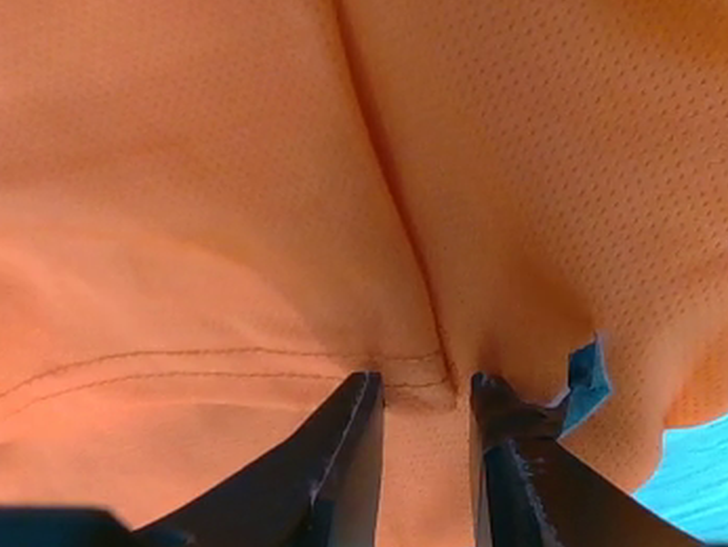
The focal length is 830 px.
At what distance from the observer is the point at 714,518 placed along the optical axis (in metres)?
0.17

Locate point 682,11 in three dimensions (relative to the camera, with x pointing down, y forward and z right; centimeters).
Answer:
(-3.3, 10.2, 4.1)

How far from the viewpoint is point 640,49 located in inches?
4.17

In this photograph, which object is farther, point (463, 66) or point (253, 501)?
point (463, 66)

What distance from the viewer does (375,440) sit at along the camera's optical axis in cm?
13.0

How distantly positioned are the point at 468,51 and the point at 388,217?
3.5 cm

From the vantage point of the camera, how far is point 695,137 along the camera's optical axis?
110mm

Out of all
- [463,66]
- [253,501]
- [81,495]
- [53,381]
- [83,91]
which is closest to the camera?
[253,501]

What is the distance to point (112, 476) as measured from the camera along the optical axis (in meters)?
0.22

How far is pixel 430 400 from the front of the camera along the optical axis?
15.9 cm

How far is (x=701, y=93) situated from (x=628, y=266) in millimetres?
29

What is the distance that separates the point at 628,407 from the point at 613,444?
0.01 meters

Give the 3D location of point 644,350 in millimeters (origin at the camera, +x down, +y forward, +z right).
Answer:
(13, 133, 46)

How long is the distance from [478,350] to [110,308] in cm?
7.7

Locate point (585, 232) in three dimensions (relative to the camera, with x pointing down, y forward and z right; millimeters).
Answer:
(-6, 123, 34)

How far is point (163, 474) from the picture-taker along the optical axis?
8.38 inches

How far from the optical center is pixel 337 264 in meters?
0.14

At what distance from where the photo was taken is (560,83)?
11.2 centimetres

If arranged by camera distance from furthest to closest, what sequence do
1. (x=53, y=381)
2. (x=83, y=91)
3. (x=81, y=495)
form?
(x=81, y=495), (x=53, y=381), (x=83, y=91)

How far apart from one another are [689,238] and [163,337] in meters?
0.11

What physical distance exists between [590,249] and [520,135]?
0.069ft

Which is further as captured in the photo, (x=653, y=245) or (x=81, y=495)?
(x=81, y=495)

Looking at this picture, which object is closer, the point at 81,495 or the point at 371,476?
the point at 371,476
